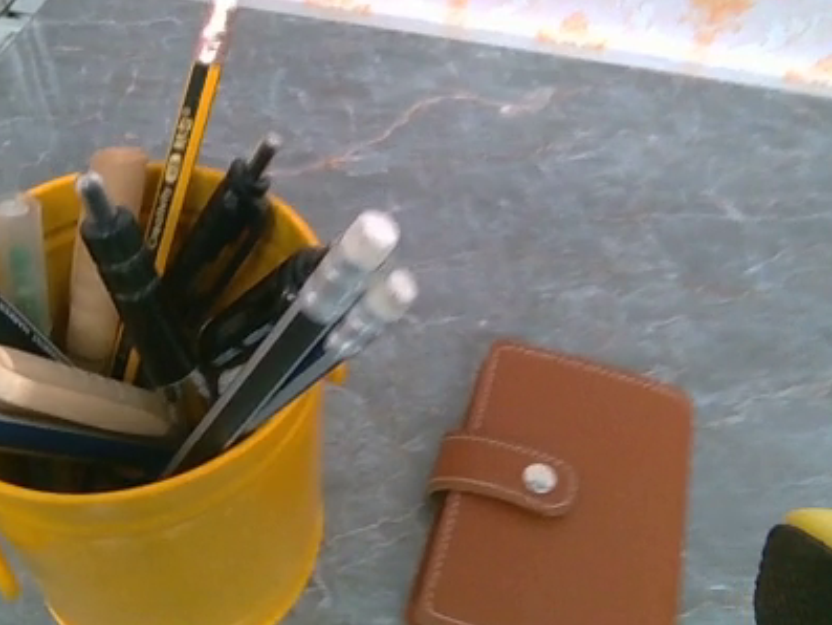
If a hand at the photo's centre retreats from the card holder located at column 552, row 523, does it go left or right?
left
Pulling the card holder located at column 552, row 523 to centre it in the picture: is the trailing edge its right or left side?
right
